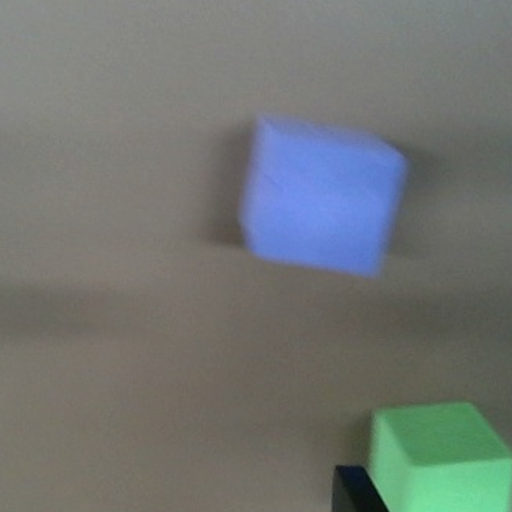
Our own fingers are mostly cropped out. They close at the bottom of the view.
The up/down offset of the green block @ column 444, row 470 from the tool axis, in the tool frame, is 64 millimetres down.
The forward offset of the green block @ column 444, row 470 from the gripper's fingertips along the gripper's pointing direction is 160 millimetres.
